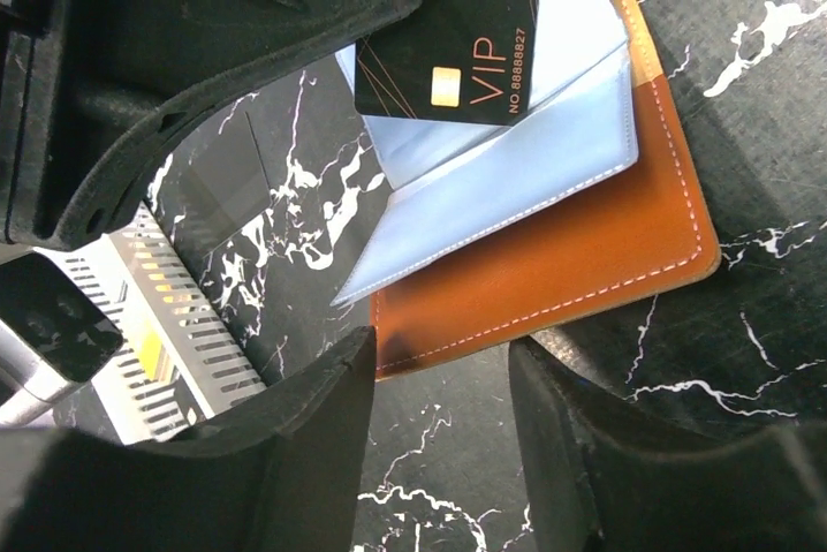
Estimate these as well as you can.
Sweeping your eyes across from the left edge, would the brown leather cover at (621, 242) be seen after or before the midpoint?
after
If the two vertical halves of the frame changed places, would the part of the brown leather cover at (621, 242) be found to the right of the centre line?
no
